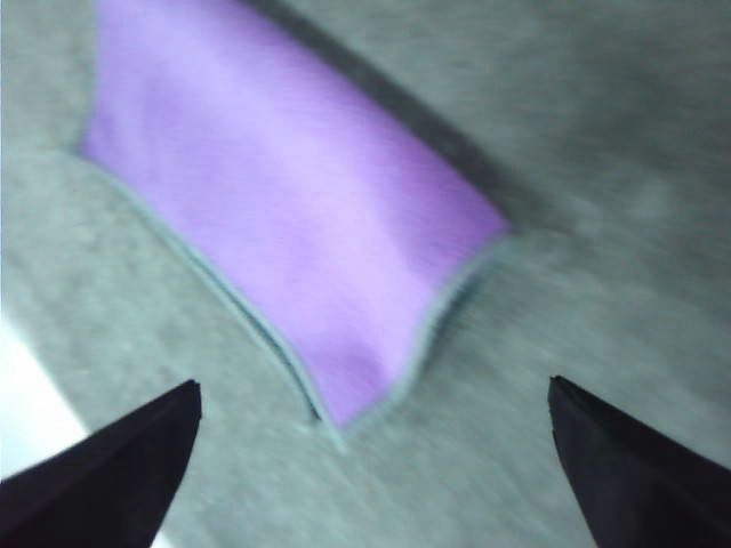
Input: Next, the distance between the point at 553,274 and the point at 498,462. I need it in metres. Answer in a sentence.
Output: They're about 0.076 m apart.
Input: Length of the straight line joining the point at 576,392 and the point at 408,160 in metres? Tell me briefly.
Output: Approximately 0.093 m.
Input: Could you figure out which of the point at 408,160 and the point at 33,257 is farther away? Answer in a sentence.
Output: The point at 33,257 is the more distant one.
Input: Find the distance between the point at 378,40 and the camera. I need it in metres. Answer in a sentence.
Output: Its depth is about 0.189 m.
